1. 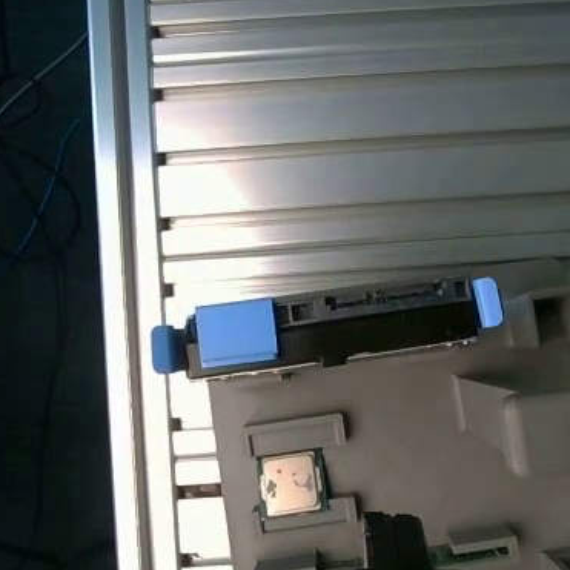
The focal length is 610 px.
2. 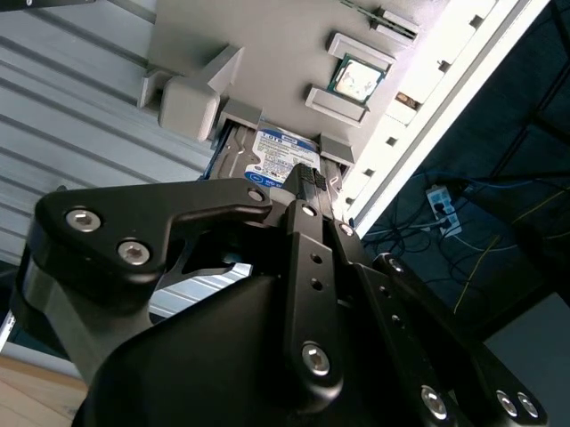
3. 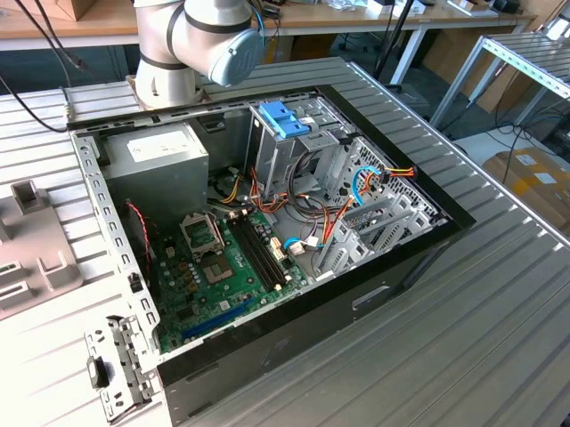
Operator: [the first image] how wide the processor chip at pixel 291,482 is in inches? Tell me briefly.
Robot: Maybe 1.5 in.
